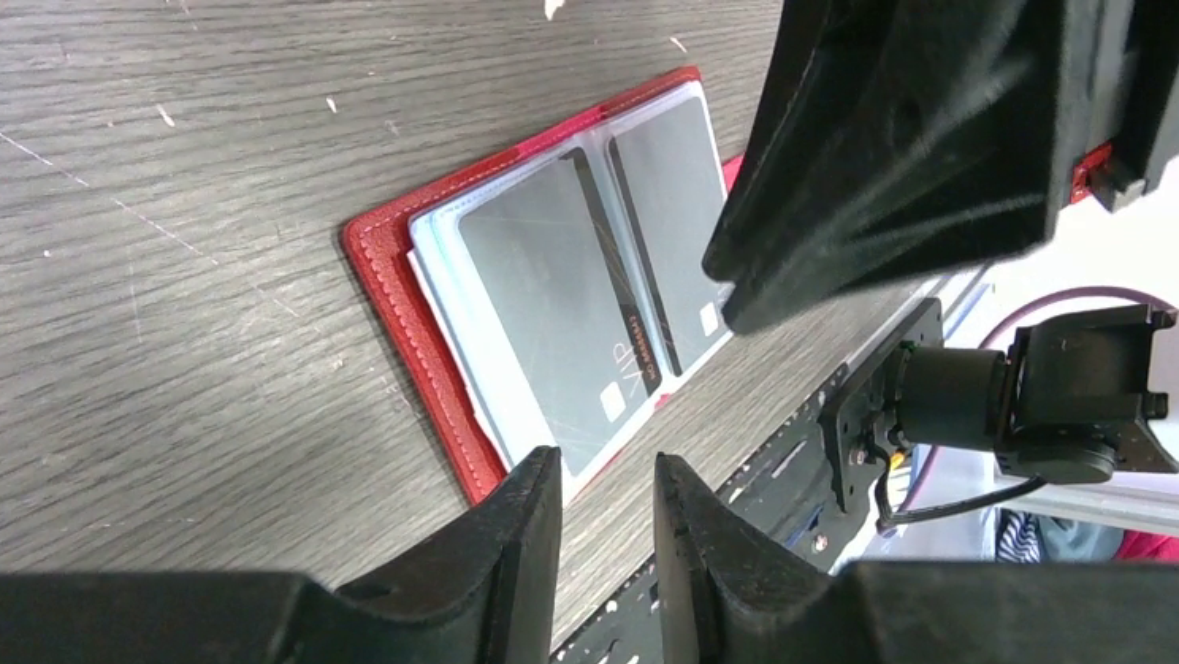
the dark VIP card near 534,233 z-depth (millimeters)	193
